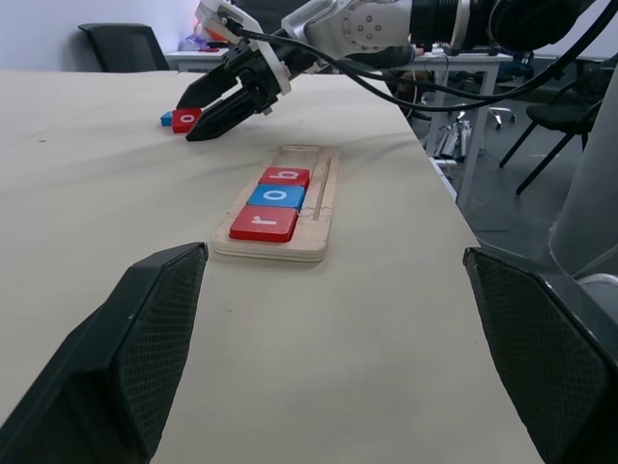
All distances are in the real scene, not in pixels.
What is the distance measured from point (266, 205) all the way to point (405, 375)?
125mm

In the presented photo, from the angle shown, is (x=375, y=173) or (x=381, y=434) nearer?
(x=381, y=434)

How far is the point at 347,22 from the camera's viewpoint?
333 millimetres

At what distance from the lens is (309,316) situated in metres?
0.154

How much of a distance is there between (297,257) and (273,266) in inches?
0.49

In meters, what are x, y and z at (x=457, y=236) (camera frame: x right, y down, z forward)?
(0.083, 0.001, 0.211)

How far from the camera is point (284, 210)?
213 mm

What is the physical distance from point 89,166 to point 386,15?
279 mm

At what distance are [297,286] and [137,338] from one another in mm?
113

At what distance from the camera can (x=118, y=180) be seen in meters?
0.274

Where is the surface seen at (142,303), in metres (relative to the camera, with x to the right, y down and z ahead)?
(-0.029, 0.012, 0.065)

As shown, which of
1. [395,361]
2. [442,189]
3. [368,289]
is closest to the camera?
[395,361]

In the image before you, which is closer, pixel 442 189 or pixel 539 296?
pixel 539 296

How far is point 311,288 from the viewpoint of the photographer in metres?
0.171

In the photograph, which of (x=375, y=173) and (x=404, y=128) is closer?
(x=375, y=173)

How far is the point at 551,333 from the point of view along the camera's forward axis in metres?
0.066

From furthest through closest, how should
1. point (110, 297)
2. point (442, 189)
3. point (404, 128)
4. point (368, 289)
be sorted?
1. point (404, 128)
2. point (442, 189)
3. point (368, 289)
4. point (110, 297)

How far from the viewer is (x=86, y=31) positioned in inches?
39.46

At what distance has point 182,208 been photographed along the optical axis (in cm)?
23.8

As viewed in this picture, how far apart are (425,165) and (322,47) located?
14.8 centimetres

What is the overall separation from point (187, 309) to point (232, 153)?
0.830 ft

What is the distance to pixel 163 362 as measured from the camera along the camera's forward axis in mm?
71

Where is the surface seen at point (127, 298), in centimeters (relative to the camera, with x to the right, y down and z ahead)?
(-3.2, 1.1, 6.7)
